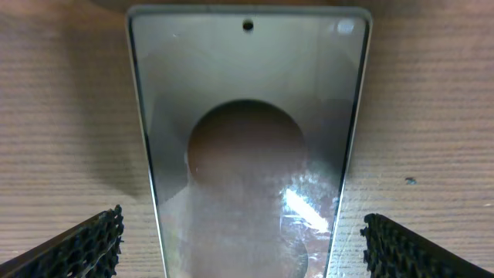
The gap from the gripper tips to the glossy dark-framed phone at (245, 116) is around 4.3cm.
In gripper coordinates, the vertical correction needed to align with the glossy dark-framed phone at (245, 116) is 3.7cm up.
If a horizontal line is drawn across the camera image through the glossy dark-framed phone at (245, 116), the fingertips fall below it.
